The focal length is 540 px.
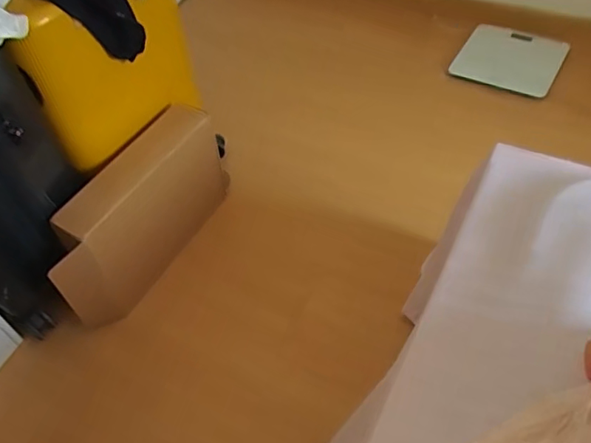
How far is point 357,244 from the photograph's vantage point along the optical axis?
4.023ft

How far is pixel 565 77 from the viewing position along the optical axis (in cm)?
143.2

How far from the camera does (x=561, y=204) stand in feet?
2.173

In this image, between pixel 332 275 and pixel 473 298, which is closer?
pixel 473 298

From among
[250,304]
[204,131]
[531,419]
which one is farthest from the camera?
[250,304]

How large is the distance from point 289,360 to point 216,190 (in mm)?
406

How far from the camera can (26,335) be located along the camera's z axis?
3.322 ft

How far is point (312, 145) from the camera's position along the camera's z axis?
136.9cm

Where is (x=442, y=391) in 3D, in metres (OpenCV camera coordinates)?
(0.153, 0.177, 0.568)

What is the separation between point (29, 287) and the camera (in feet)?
3.171

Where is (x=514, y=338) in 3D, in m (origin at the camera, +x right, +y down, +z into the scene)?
(0.227, 0.121, 0.568)

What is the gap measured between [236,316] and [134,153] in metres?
0.405

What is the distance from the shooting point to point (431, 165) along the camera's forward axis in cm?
131.9

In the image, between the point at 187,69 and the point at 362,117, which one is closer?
the point at 187,69

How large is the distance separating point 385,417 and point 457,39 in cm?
135.2

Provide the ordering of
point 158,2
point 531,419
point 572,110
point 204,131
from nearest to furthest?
1. point 531,419
2. point 158,2
3. point 204,131
4. point 572,110

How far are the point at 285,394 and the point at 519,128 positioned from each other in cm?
87.0

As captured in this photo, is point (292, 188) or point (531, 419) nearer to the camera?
point (531, 419)

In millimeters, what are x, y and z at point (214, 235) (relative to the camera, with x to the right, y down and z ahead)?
(-177, 31, 1166)

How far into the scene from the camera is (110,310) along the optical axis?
1007mm

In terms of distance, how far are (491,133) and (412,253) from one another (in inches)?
16.24

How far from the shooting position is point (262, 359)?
1164 mm

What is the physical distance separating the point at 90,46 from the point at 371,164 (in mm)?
723
